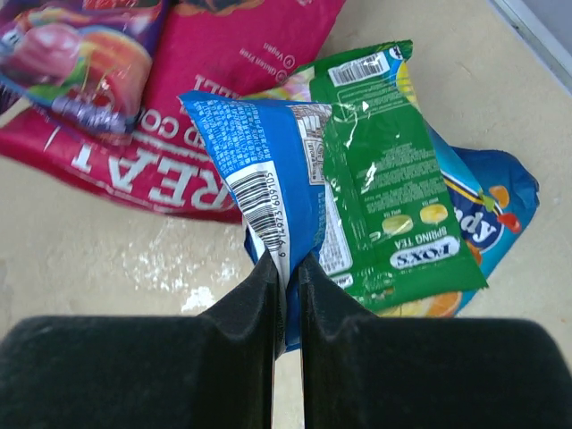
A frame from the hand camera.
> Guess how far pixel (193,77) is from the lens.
Approximately 21.1 cm.
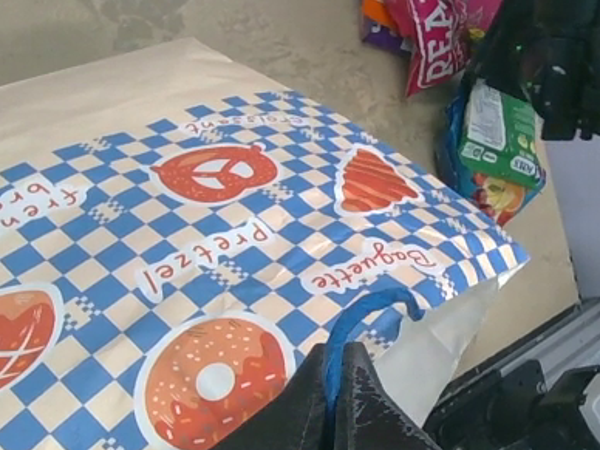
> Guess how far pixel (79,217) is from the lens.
Approximately 24.6 cm.
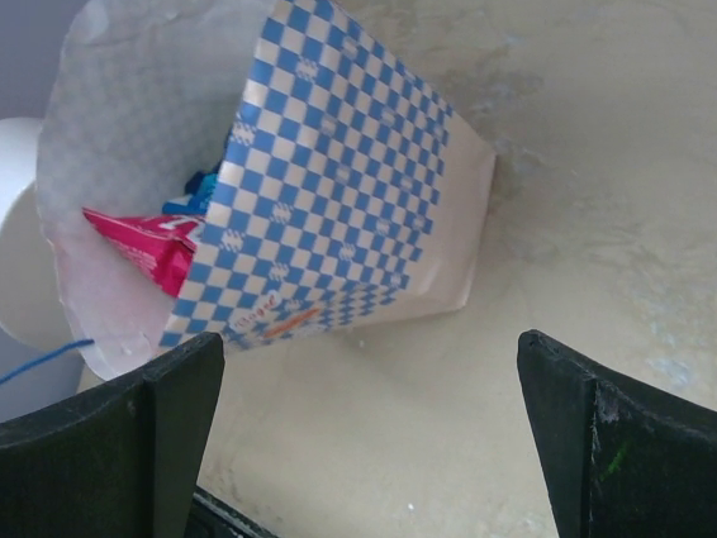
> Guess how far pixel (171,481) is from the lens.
Approximately 11.0 cm.
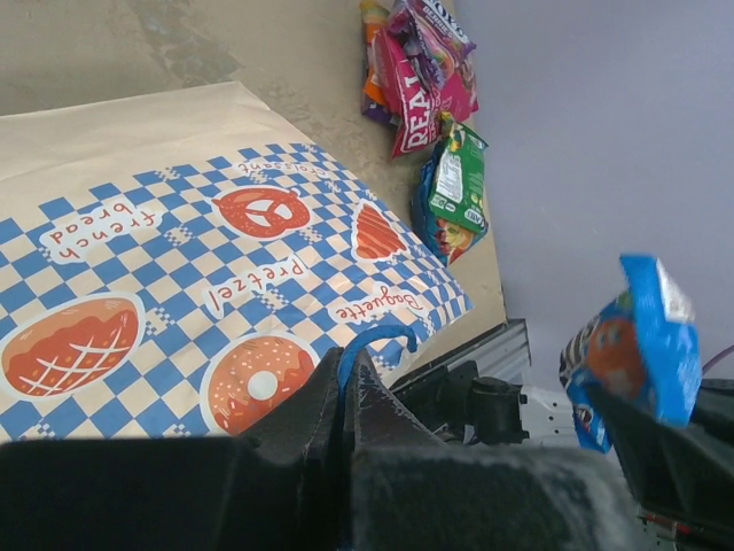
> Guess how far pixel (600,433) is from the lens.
Approximately 21.8 cm.
